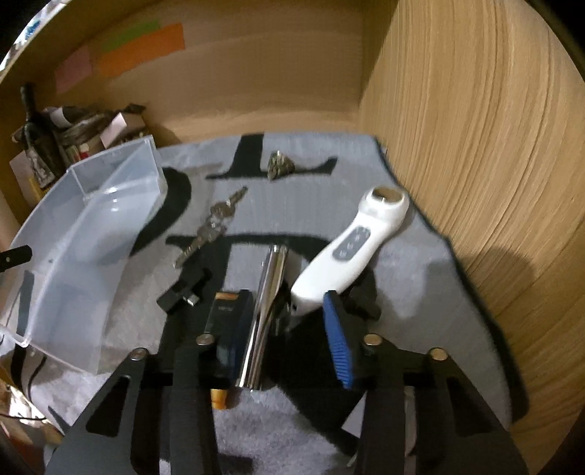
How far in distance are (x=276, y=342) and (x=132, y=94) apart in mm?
512

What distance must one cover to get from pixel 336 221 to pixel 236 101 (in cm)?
31.6

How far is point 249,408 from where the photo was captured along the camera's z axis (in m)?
0.102

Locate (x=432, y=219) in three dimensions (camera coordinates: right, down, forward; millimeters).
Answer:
(142, -22, 186)

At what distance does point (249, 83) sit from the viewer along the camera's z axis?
1.085 feet

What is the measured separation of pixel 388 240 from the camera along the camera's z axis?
0.182m

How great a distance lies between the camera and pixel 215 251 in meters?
0.189

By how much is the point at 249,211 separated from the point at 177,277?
0.097 m

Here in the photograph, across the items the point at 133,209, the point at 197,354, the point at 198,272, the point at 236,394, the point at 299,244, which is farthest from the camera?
the point at 133,209

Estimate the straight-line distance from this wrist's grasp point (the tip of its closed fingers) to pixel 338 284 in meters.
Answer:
0.037

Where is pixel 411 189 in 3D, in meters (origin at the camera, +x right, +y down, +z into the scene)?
(0.141, -0.060, 0.223)

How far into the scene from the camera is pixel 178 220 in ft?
0.724

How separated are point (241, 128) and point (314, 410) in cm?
44.2

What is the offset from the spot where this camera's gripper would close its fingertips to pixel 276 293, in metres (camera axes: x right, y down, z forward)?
(-0.007, -0.003, 0.019)

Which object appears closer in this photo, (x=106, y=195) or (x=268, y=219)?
(x=268, y=219)

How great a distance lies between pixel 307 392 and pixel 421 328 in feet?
0.281

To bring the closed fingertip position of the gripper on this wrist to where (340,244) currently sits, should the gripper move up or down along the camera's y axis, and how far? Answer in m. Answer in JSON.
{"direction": "up", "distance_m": 0.035}

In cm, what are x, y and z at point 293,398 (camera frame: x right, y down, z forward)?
(0.4, 8.9, 10.6)

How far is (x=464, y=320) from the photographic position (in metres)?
0.114

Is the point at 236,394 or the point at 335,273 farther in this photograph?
the point at 335,273

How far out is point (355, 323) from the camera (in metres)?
0.088

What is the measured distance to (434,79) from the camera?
0.133 m

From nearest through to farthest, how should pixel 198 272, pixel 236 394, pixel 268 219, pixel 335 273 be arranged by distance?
pixel 236 394 < pixel 335 273 < pixel 198 272 < pixel 268 219

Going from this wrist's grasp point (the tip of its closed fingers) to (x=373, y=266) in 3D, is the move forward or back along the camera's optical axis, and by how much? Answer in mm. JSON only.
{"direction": "forward", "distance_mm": 37}

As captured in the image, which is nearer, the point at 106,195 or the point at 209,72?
the point at 106,195

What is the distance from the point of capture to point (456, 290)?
0.431ft

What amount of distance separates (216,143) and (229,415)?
0.382 metres
